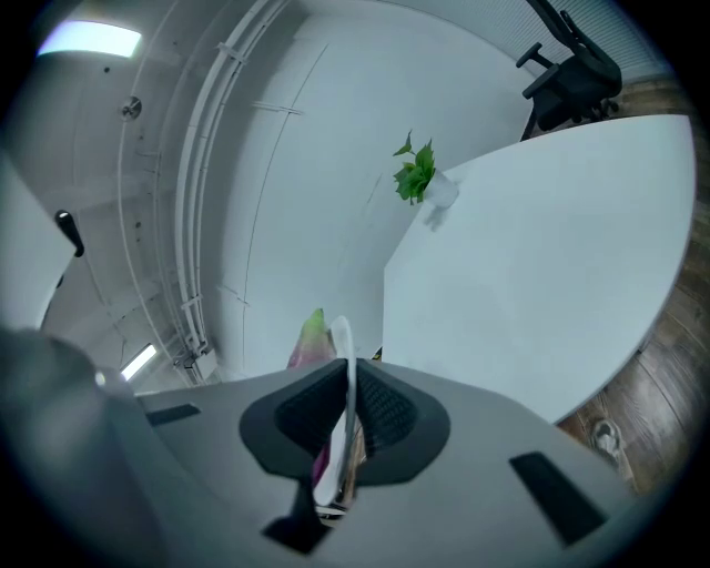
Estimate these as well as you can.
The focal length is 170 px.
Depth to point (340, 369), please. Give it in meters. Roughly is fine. The camera is 0.10 m from point (340, 369).
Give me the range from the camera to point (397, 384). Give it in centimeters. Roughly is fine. 7 cm or so.
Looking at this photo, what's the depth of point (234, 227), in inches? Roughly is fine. Close to 71 in.
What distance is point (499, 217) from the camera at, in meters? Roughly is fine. Depth: 0.22 m.
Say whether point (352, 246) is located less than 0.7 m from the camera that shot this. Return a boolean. false
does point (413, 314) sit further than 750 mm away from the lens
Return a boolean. false
